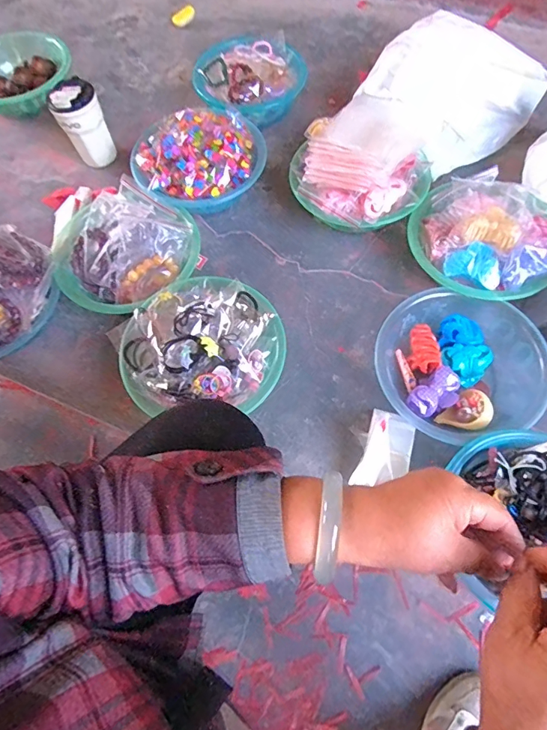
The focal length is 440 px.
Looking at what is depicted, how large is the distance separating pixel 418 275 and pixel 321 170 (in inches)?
9.57

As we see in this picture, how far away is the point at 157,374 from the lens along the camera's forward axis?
0.627m

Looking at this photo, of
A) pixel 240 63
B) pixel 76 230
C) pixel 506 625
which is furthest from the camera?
pixel 240 63

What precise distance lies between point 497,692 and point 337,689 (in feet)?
1.805

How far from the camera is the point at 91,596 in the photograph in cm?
29.9

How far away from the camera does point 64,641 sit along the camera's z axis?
26.1 cm

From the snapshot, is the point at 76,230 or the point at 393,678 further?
the point at 76,230

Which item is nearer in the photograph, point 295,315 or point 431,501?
point 431,501

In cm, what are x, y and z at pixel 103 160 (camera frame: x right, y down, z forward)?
(-34.0, -40.9, 89.3)

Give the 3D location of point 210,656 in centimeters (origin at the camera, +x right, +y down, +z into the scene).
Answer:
(-10.1, 47.1, 70.3)

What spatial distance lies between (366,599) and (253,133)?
849 mm

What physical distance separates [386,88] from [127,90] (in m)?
0.624

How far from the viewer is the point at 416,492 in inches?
11.29

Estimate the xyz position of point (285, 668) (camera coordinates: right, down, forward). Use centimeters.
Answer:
(1.9, 48.2, 69.0)

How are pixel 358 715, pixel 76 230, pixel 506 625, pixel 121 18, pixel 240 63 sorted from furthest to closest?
pixel 121 18 > pixel 240 63 > pixel 76 230 > pixel 358 715 > pixel 506 625

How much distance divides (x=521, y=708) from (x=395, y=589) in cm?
54.3

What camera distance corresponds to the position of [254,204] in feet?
2.799

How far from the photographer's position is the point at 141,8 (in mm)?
1144

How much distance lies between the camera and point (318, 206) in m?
0.741

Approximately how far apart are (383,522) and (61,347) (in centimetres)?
66.6

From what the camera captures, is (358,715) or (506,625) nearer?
(506,625)

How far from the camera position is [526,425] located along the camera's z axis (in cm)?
58.2

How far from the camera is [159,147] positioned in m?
0.776
